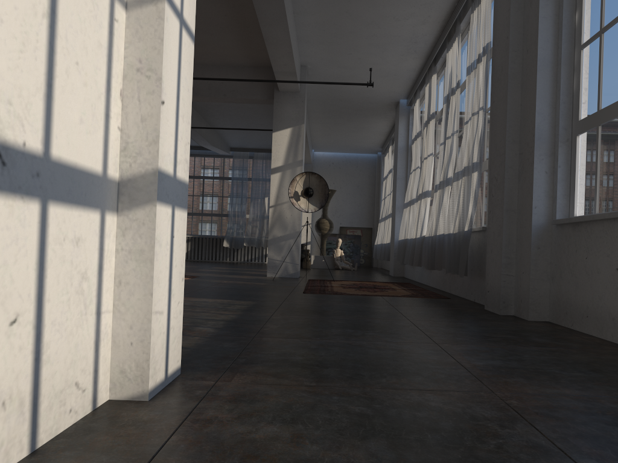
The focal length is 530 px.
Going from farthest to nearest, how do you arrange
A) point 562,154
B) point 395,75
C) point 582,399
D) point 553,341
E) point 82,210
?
1. point 395,75
2. point 562,154
3. point 553,341
4. point 582,399
5. point 82,210

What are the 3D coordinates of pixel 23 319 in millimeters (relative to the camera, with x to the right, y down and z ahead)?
(-745, 185, 1291)

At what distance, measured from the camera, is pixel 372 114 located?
1332cm

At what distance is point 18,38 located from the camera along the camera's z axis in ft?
4.03

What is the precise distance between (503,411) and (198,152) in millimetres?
18206

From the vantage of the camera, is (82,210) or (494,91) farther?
(494,91)

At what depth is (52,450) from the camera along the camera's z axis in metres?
1.37

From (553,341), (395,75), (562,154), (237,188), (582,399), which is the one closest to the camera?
(582,399)

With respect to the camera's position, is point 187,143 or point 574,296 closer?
point 187,143

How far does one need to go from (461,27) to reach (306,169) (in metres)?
11.3

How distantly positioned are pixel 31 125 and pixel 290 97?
9.02 m

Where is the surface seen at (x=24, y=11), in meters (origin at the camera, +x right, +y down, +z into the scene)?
(-0.72, -0.54, 1.25)

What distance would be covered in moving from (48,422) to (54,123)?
80 cm

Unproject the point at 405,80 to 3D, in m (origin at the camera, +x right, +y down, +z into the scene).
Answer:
(1.47, -3.24, 10.62)

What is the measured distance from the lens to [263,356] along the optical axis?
104 inches

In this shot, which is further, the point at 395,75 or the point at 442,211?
the point at 395,75

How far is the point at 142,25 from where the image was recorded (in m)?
1.85

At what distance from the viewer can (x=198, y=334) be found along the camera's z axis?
322 cm

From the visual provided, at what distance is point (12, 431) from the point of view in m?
1.27

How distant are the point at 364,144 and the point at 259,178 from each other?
157 inches

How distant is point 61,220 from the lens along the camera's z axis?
4.79 feet

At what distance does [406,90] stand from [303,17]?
3.90 metres

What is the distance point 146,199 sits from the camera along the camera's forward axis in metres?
1.84
